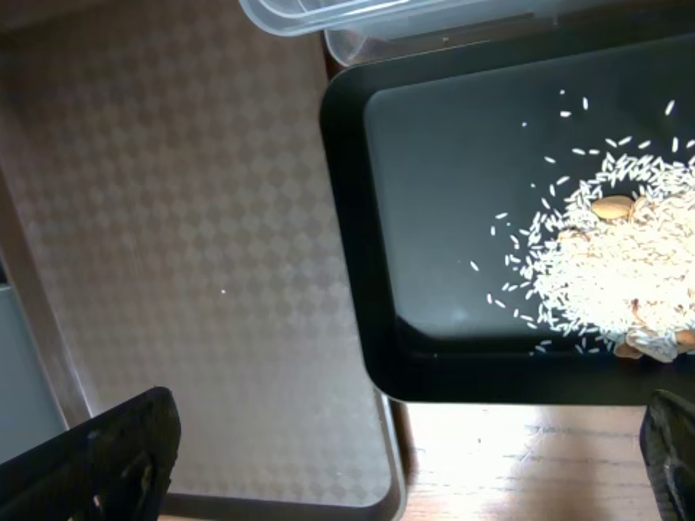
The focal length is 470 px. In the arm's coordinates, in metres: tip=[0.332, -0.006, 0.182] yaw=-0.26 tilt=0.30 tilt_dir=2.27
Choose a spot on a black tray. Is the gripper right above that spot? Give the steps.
Black tray: at (435, 157)
Going straight down, the gripper lands at: (485, 236)
Error right in the picture ≈ -0.031 m
Error up in the picture ≈ 0.045 m
Picture right, in the arm's axes = (cos(yaw), sin(yaw)) = (cos(-0.26), sin(-0.26)) = (0.966, -0.257)
Picture up, in the arm's axes = (-sin(yaw), cos(yaw)) = (0.257, 0.966)
Move = error right × picture right + error up × picture up = -0.031 × (0.966, -0.257) + 0.045 × (0.257, 0.966) = (-0.018, 0.051) m
New position = tip + move = (0.332, -0.006) + (-0.018, 0.051) = (0.314, 0.045) m
Length of the move = √((-0.018)² + 0.051²) = 0.054 m
Lined up (within 0.02 m)? 0.054 ≥ 0.02, so no
